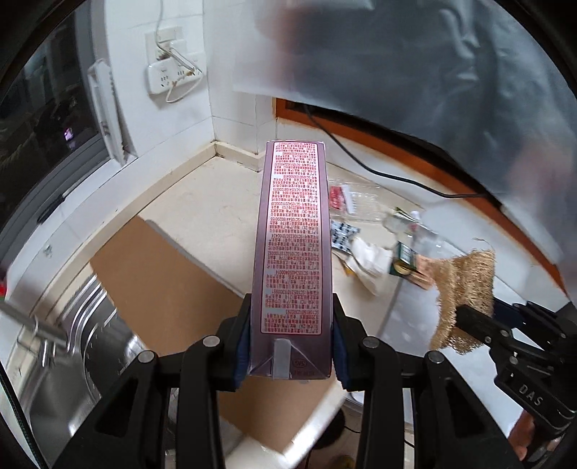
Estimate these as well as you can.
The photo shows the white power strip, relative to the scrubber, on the left.
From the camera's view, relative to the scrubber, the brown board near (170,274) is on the left.
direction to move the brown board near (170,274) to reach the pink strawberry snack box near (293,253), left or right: right
